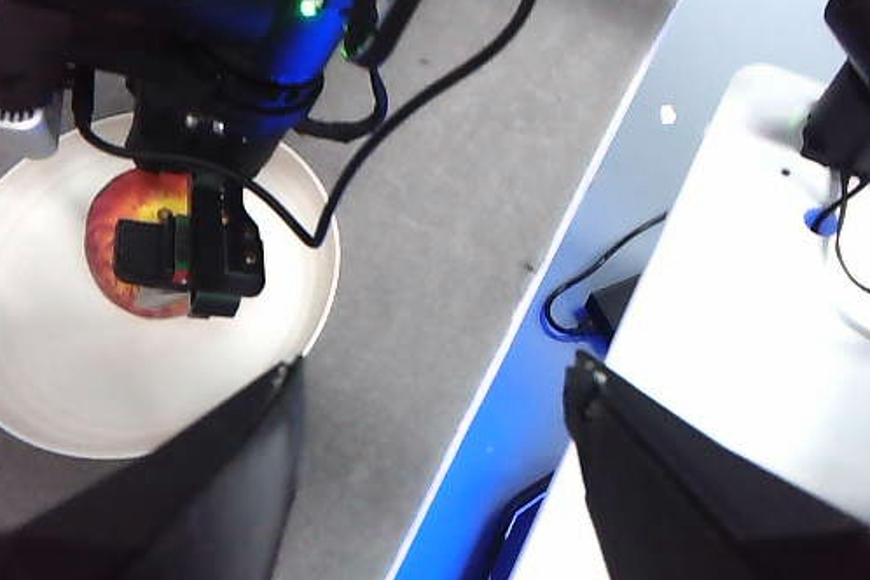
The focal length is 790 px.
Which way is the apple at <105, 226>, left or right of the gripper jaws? Going by the photo, left.
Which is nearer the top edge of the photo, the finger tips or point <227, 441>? The finger tips are closer to the top edge than point <227, 441>.
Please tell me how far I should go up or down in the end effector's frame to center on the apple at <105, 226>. You'd move 5.8 cm down.
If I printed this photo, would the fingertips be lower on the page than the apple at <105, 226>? Yes.
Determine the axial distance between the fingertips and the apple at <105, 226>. 22.3 cm in the pointing direction.
